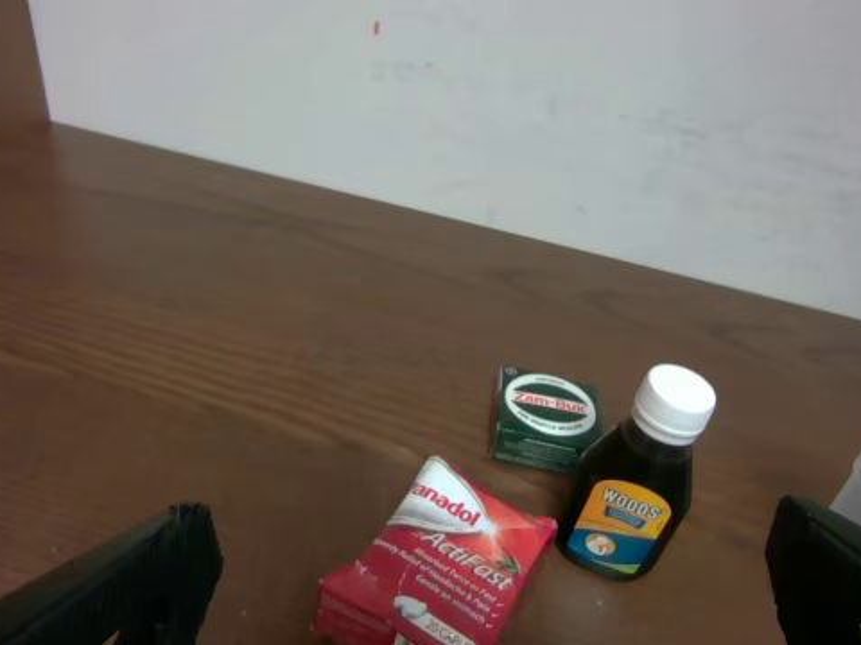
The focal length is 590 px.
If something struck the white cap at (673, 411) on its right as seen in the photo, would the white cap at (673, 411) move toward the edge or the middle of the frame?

the middle

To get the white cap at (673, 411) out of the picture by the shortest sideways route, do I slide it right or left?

right

